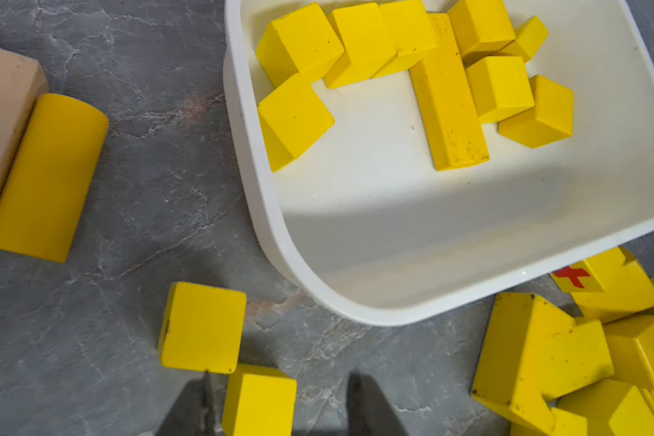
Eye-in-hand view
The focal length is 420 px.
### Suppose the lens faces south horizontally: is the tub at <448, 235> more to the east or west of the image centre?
West.

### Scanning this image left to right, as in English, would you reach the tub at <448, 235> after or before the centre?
After.

